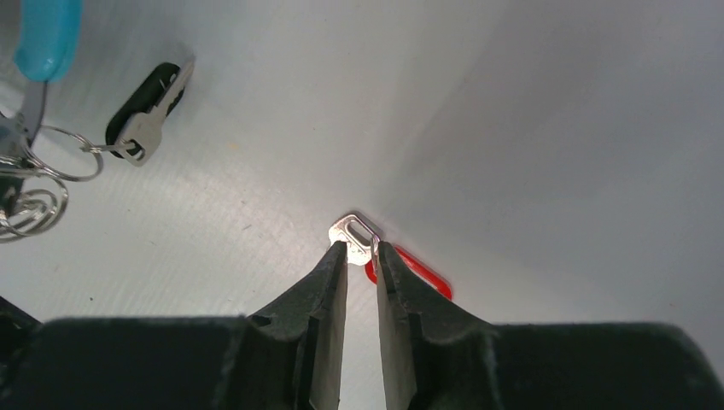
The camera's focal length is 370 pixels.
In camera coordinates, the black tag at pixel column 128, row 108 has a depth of 14.5 cm.
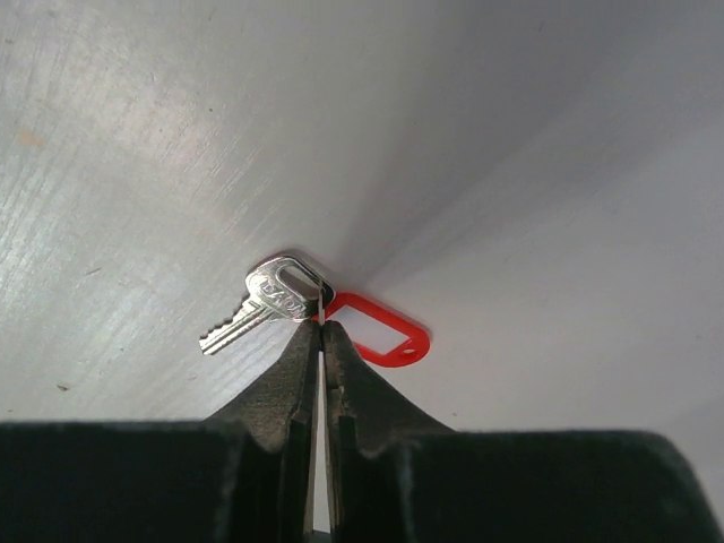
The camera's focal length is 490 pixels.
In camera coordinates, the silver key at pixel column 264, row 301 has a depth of 14.7 cm.
